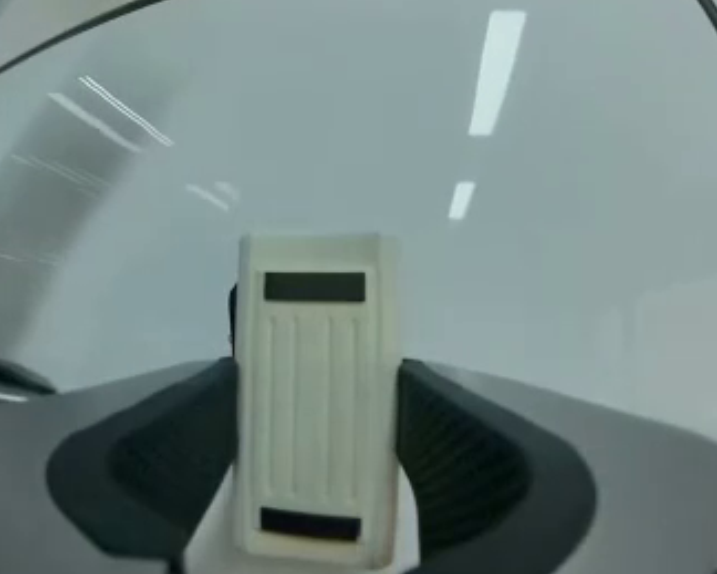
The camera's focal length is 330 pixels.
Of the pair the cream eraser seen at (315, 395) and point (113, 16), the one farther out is point (113, 16).
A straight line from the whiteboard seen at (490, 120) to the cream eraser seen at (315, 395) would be 7.6 in long.
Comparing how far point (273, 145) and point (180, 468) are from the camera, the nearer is point (180, 468).
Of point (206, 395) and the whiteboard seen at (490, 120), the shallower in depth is point (206, 395).
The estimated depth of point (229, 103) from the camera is 9.0 in.
